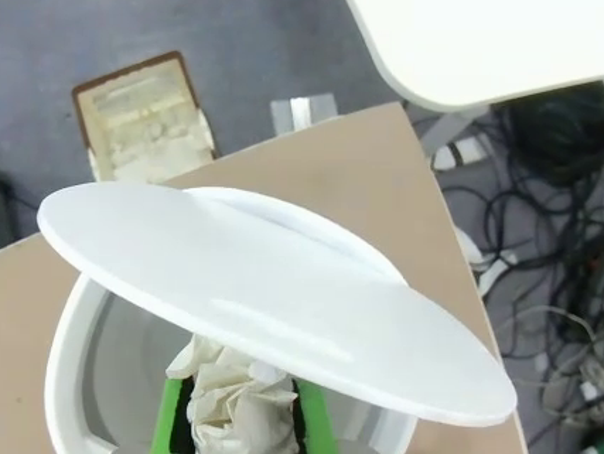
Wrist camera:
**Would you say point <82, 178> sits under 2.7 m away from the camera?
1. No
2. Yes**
2. Yes

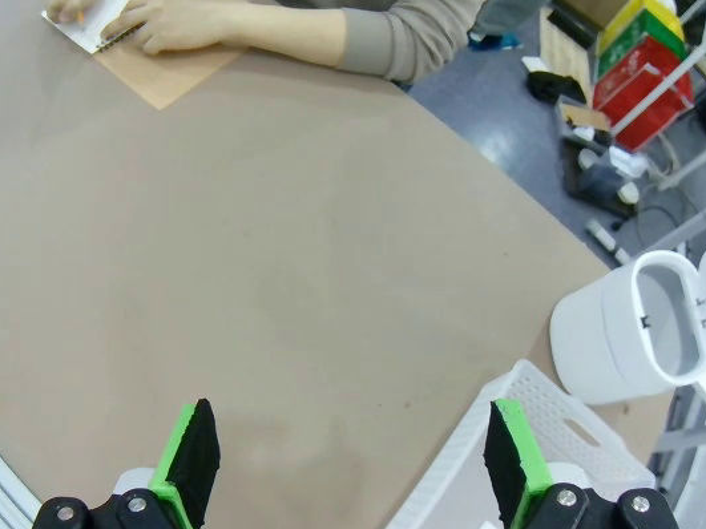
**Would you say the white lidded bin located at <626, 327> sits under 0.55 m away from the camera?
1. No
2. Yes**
2. Yes

